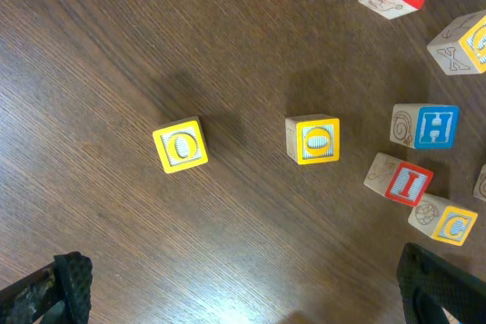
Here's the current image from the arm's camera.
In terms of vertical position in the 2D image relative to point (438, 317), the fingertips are further up.
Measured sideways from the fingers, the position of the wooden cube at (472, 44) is 16.0 cm right.
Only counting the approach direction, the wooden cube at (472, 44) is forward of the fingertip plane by 14.1 cm.
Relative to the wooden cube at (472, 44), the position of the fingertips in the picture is lower.
